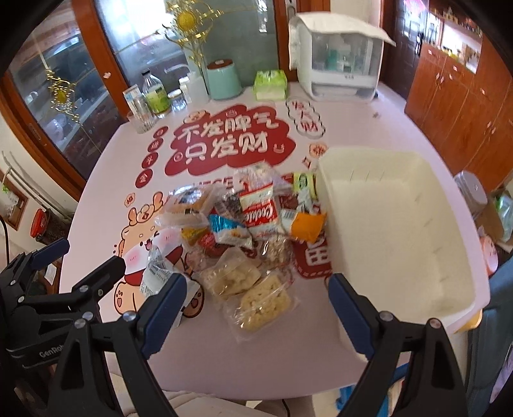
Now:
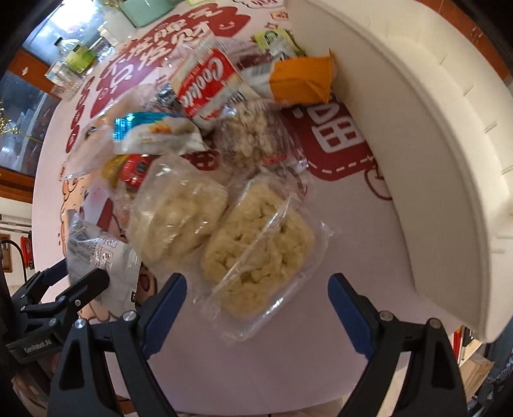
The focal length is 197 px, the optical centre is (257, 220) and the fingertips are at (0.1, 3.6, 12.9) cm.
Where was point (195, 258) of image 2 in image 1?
[236, 298]
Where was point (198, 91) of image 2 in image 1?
[256, 217]
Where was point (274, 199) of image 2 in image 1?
[278, 282]
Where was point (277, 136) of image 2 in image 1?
[287, 254]
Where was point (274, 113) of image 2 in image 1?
[289, 243]
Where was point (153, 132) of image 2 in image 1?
[232, 235]
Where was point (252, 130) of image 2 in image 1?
[277, 249]
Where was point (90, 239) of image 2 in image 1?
[168, 270]
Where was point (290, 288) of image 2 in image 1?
[274, 322]
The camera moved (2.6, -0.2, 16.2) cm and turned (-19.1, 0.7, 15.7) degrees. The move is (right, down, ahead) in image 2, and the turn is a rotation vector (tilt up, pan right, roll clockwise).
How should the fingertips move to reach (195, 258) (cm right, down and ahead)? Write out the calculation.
In image 1: (236, 298)
Lens distortion: too large to triangulate
Depth ≈ 12.0 cm
Right of the camera ≈ -4.0 cm
Down from the camera ≈ 2.4 cm
Offset = (right, down, depth) - fingertips = (-4.0, 2.4, 12.0) - (0.1, 3.6, 12.9) = (-4.1, -1.2, -0.9) cm
Would closing now pinch that exact spot? maybe
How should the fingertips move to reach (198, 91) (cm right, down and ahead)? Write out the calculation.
In image 1: (256, 217)
Lens distortion: too large to triangulate
Depth ≈ 12.5 cm
Right of the camera ≈ -4.6 cm
Down from the camera ≈ -10.2 cm
Offset = (right, down, depth) - fingertips = (-4.6, -10.2, 12.5) - (0.1, 3.6, 12.9) = (-4.7, -13.8, -0.4) cm
Would closing now pinch that exact spot? no
